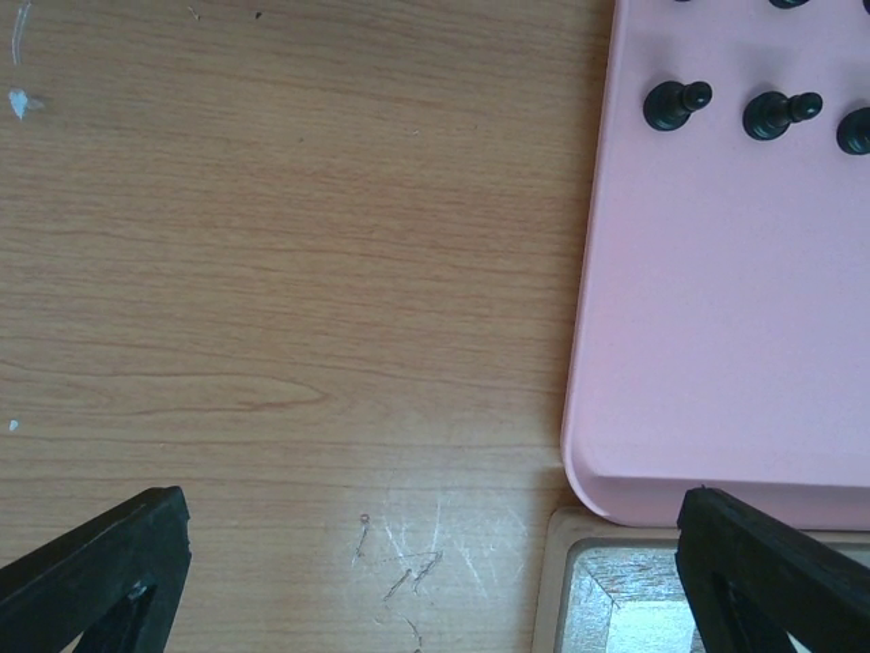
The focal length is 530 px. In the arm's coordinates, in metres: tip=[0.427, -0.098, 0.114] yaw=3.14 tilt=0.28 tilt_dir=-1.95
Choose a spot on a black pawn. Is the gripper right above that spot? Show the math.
Black pawn: pixel (672, 102)
Where the gripper would land: (405, 376)
Error right in the picture ≈ 0.087 m
Error up in the picture ≈ 0.093 m
Picture right, in the arm's axes = (cos(yaw), sin(yaw)) = (cos(3.14), sin(3.14)) = (-1.000, 0.002)
Picture up, in the arm's axes = (-sin(yaw), cos(yaw)) = (-0.002, -1.000)
Move = error right × picture right + error up × picture up = 0.087 × (-1.000, 0.002) + 0.093 × (-0.002, -1.000) = (-0.087, -0.093) m
Target = tip + move = (0.427, -0.098) + (-0.087, -0.093) = (0.340, -0.191) m
Distance to move = √((-0.087)² + (-0.093)²) = 0.127 m
Lined up (within 0.02 m)? 0.127 ≥ 0.02, so no
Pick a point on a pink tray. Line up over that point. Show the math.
Pink tray: pixel (721, 366)
Where the gripper would land: (405, 376)
Error right in the picture ≈ 0.120 m
Error up in the picture ≈ 0.001 m
Picture right, in the arm's axes = (cos(yaw), sin(yaw)) = (cos(3.14), sin(3.14)) = (-1.000, 0.002)
Picture up, in the arm's axes = (-sin(yaw), cos(yaw)) = (-0.002, -1.000)
Move = error right × picture right + error up × picture up = 0.120 × (-1.000, 0.002) + 0.001 × (-0.002, -1.000) = (-0.120, -0.001) m
Target = tip + move = (0.427, -0.098) + (-0.120, -0.001) = (0.307, -0.099) m
Distance to move = √((-0.120)² + (-0.001)²) = 0.120 m
Lined up already (within 0.02 m)? 0.120 ≥ 0.02, so no
